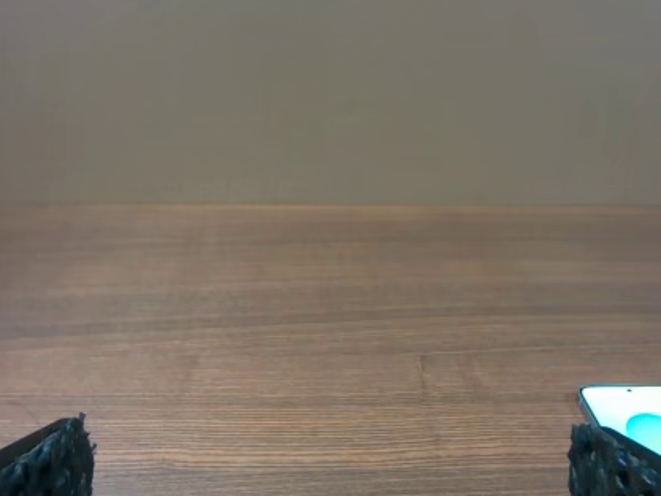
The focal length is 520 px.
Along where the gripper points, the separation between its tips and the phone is 7 inches.
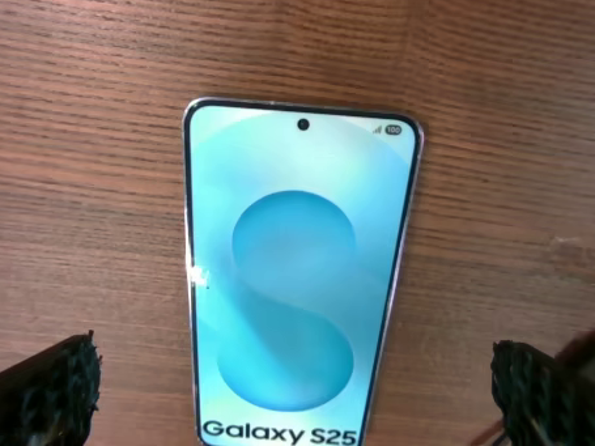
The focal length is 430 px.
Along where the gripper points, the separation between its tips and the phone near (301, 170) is 2 inches.
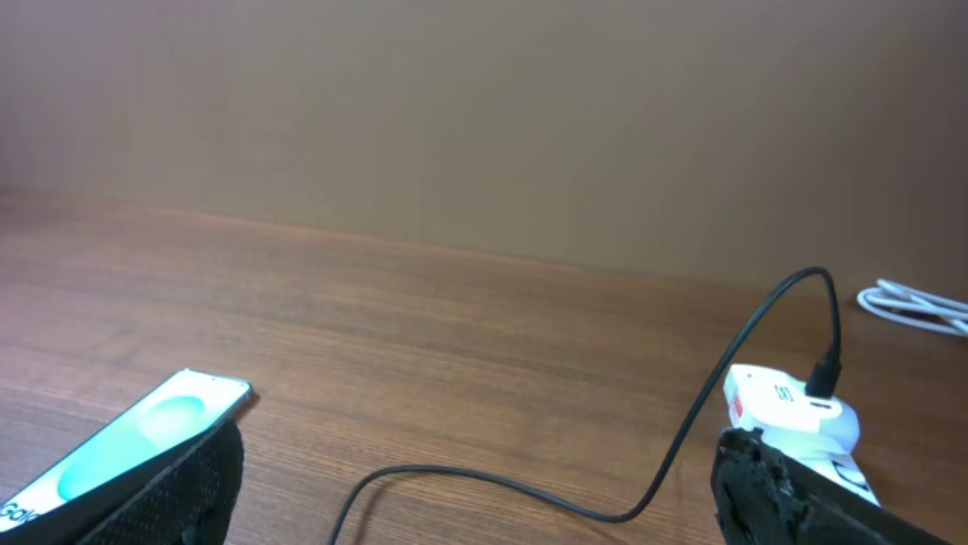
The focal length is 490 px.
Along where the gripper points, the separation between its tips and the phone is 8 inches.
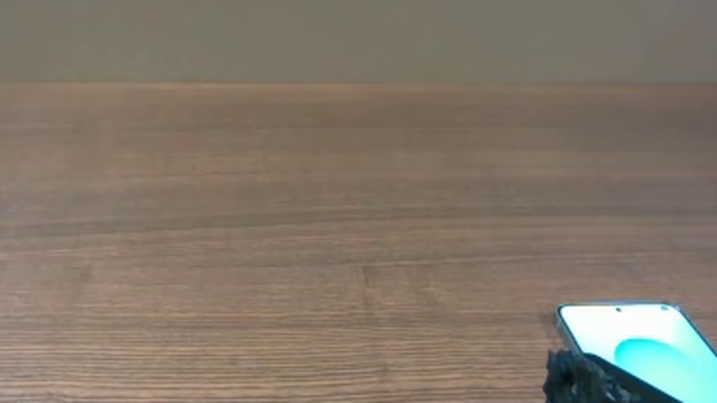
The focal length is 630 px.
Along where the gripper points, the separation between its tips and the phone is 7 inches.
